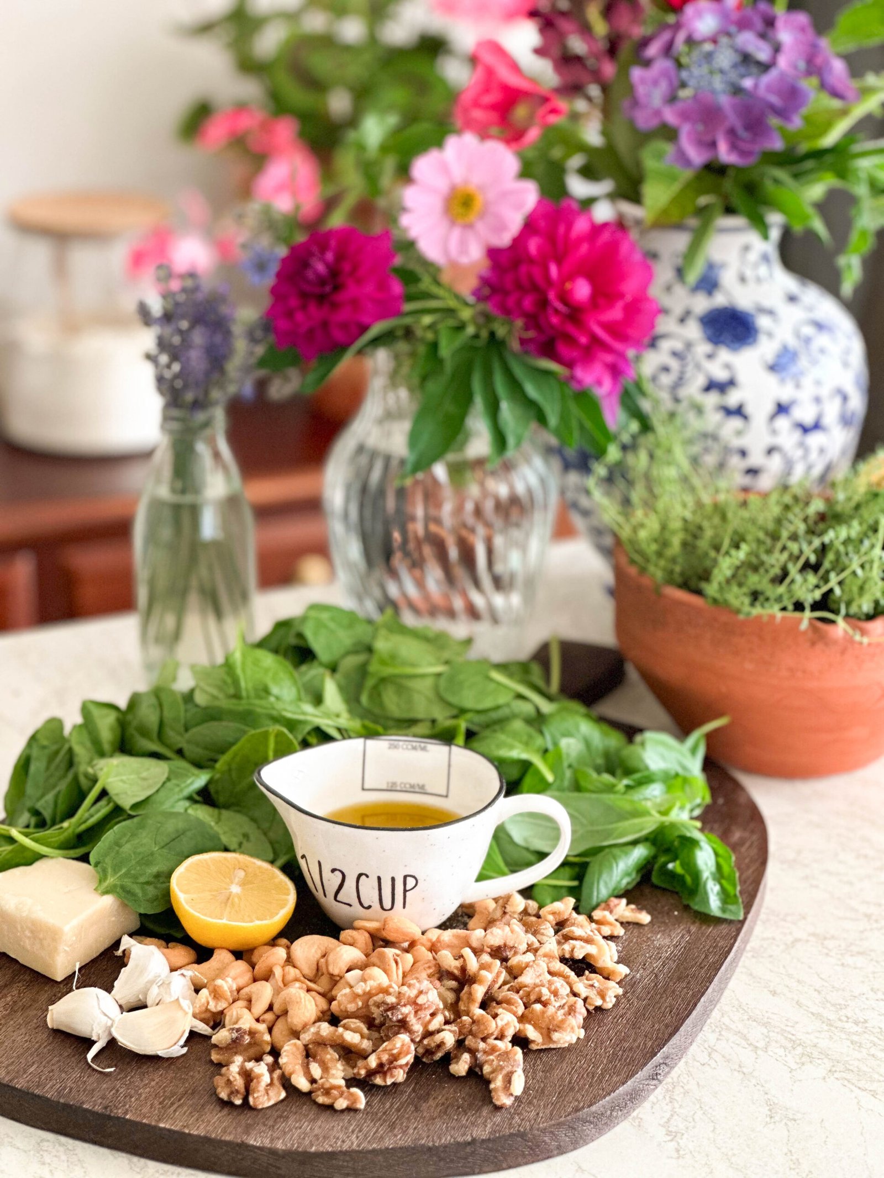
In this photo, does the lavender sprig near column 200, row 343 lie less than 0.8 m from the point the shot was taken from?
no
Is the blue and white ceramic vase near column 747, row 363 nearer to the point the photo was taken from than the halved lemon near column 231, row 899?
no
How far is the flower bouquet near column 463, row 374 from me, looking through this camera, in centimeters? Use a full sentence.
The z-distance from the camera to the flower bouquet near column 463, row 374 is 116.4 cm.
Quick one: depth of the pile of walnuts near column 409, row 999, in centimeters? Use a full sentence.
In this image, the depth of the pile of walnuts near column 409, row 999 is roughly 91.9 cm.
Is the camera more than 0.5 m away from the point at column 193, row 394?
yes
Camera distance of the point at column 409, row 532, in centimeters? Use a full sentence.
Looking through the camera, the point at column 409, row 532 is about 125.7 cm away.
